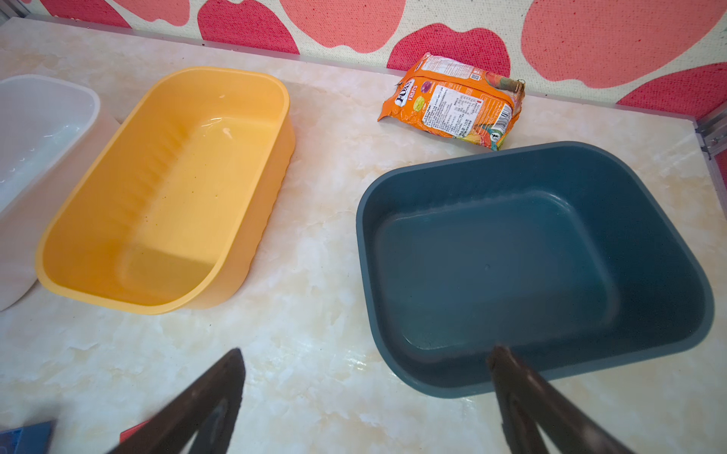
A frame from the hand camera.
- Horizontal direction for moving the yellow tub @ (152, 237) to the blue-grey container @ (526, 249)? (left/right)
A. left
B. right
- B.
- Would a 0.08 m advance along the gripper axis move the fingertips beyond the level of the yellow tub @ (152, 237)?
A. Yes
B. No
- B.
